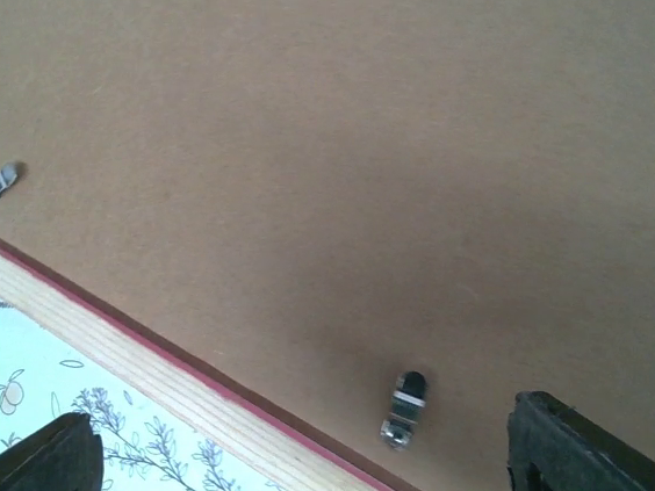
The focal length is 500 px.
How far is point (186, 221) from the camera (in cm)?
18.2
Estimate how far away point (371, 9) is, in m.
0.171
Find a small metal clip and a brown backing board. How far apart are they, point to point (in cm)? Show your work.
Small metal clip: pixel (412, 385), depth ≈ 14.6 cm
Brown backing board: pixel (374, 178), depth ≈ 16.3 cm
Offset in the image plane ≈ 6.4 cm
Depth offset = 16.3 - 14.6 = 1.7 cm
Straight-line distance = sqrt(offset in the image plane^2 + depth offset^2) = sqrt(6.4^2 + 1.7^2) = 6.6 cm
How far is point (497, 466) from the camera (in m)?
0.086
